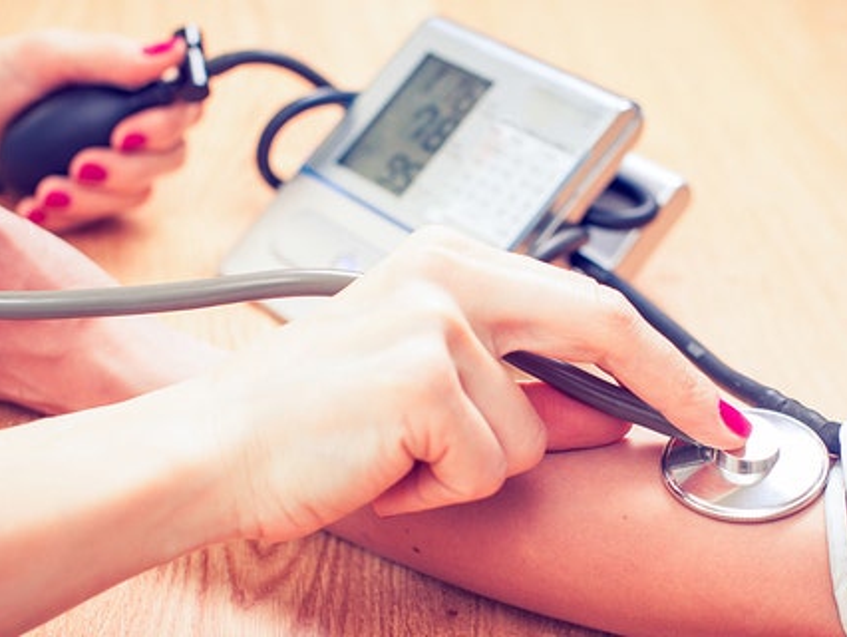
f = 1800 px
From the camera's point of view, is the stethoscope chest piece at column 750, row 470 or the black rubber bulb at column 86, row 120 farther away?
It would be the black rubber bulb.
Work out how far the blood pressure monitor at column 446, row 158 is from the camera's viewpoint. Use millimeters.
612 mm from the camera.
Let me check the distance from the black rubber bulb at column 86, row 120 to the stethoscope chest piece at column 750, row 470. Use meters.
It comes to 0.263 m.
